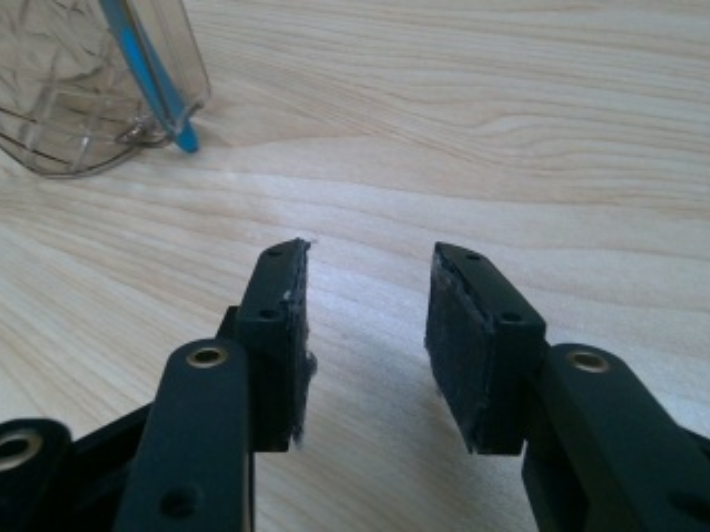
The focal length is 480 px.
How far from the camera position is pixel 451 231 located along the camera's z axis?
0.145m

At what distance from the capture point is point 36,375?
0.438 ft

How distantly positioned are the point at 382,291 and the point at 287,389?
0.064m

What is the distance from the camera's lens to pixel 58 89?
0.146 metres

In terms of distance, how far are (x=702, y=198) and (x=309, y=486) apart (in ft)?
0.440

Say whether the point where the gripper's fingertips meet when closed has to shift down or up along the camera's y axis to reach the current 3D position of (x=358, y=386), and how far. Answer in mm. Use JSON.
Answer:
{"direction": "down", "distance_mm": 24}

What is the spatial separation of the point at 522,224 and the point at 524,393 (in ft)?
0.255

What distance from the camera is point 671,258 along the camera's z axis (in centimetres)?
13.3

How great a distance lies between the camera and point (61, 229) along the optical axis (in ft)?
0.535

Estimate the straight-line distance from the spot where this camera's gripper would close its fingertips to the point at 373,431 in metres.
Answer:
0.033

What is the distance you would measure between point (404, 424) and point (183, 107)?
11.9cm

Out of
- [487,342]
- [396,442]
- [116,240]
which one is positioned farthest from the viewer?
[116,240]

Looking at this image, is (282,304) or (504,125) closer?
(282,304)

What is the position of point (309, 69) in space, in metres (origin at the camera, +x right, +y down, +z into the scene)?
(-0.019, -0.080, 0.195)

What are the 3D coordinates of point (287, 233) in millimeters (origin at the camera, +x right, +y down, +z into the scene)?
(-21, -10, 151)

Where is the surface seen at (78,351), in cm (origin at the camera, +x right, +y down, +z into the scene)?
(-8.1, 2.5, 13.6)

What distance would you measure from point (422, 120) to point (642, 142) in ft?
0.228

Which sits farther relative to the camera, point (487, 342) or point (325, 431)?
point (325, 431)

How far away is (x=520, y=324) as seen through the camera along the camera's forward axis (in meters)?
0.073

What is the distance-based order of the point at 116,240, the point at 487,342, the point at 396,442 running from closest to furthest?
1. the point at 487,342
2. the point at 396,442
3. the point at 116,240

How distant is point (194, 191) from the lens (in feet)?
0.542

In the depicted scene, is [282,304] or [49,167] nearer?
[282,304]

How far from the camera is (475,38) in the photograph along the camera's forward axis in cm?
19.4

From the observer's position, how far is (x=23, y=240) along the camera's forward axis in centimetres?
16.2

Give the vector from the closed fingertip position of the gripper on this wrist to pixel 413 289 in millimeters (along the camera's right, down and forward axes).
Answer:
(13, 0, 23)

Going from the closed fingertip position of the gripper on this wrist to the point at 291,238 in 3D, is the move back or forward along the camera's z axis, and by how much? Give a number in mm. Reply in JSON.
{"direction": "forward", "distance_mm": 37}

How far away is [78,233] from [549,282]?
0.495ft
